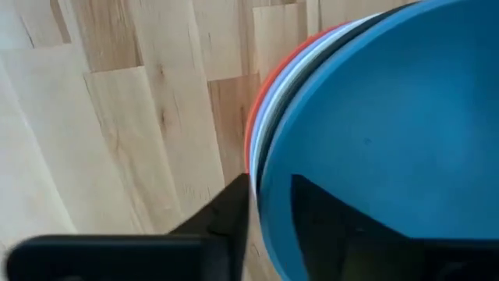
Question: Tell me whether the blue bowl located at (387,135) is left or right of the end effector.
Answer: right

